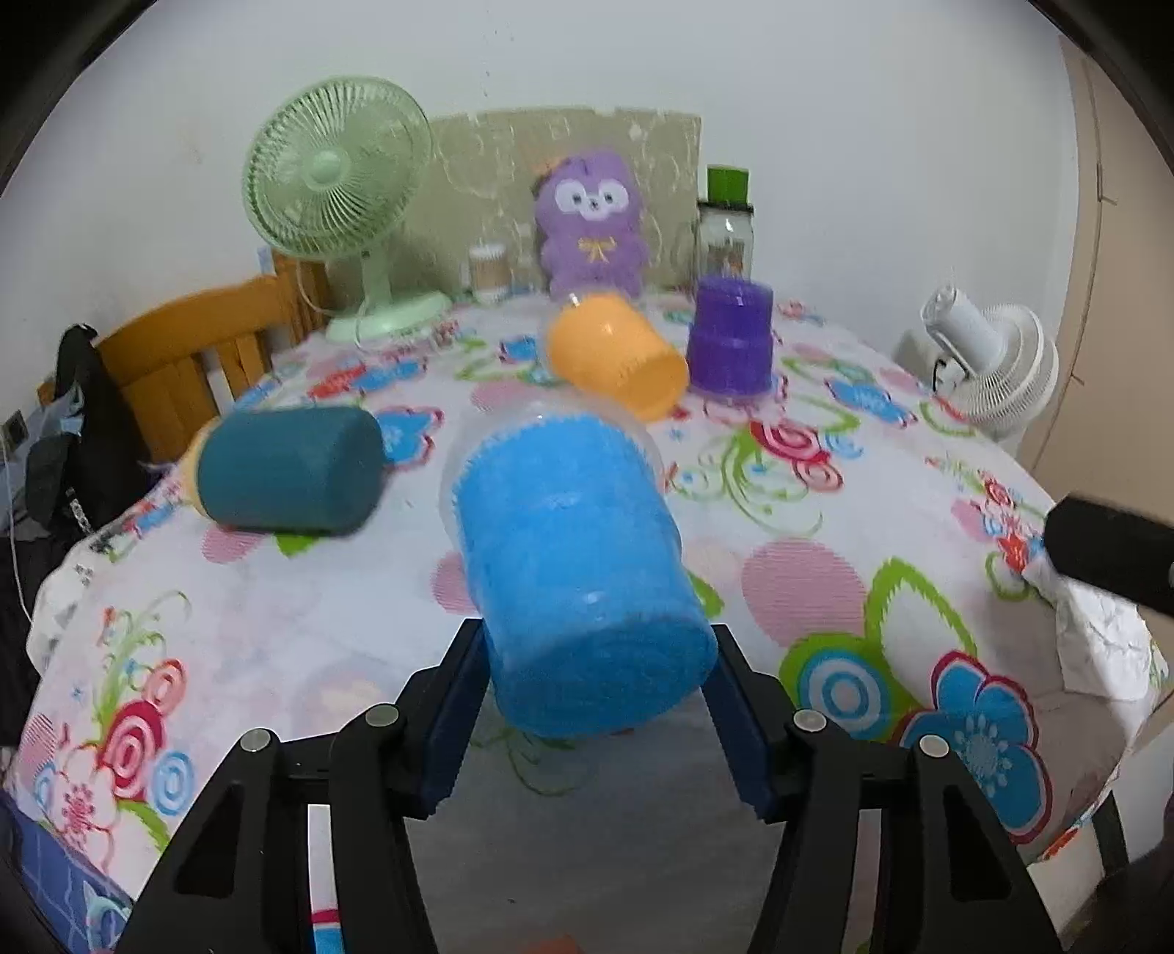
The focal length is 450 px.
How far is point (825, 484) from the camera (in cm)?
22.4
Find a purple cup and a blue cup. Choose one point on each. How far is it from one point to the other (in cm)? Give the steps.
Purple cup: at (731, 335), depth ≈ 27.0 cm
Blue cup: at (580, 580), depth ≈ 9.0 cm
Offset in the image plane ≈ 15.9 cm
Depth offset = 27.0 - 9.0 = 18.0 cm
Total distance = sqrt(offset in the image plane^2 + depth offset^2) = sqrt(15.9^2 + 18.0^2) = 24.0 cm
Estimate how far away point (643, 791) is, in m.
0.111
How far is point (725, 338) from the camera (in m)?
0.272
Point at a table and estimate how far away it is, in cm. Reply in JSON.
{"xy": [808, 588], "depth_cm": 16.9}
